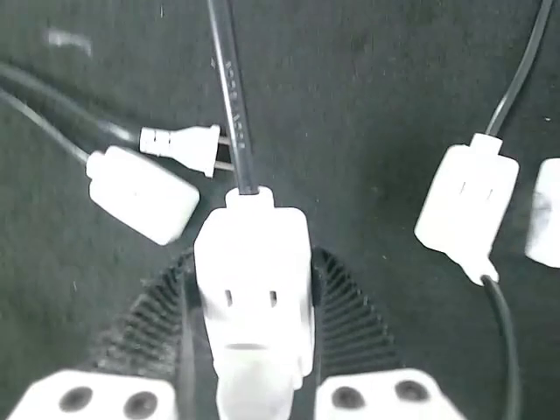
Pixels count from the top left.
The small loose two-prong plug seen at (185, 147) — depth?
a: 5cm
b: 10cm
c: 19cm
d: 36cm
c
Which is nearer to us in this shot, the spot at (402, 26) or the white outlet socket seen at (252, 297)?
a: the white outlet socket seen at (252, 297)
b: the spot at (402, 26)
a
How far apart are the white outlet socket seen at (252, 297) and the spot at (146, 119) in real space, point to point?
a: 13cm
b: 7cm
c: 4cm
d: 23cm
a
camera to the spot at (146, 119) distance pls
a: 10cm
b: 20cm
b
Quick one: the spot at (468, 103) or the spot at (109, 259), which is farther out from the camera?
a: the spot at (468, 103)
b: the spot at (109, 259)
b
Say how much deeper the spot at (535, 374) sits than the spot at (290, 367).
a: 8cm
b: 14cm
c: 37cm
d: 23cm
a
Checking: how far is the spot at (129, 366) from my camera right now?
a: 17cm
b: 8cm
b
